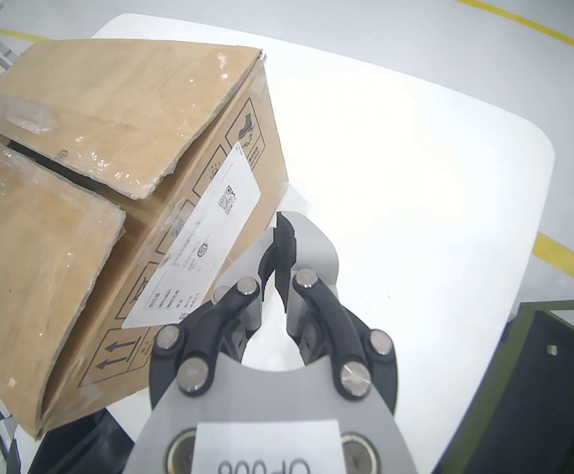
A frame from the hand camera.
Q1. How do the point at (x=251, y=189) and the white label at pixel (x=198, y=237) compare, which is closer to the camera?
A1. the white label at pixel (x=198, y=237)

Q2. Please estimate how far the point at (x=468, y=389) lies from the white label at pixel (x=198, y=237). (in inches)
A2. 11.1 in

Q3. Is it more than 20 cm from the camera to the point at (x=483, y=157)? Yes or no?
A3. yes

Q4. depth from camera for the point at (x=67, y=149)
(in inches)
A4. 5.0 in

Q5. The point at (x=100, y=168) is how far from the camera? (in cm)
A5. 11.4 cm

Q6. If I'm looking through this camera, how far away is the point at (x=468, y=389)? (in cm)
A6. 18.5 cm

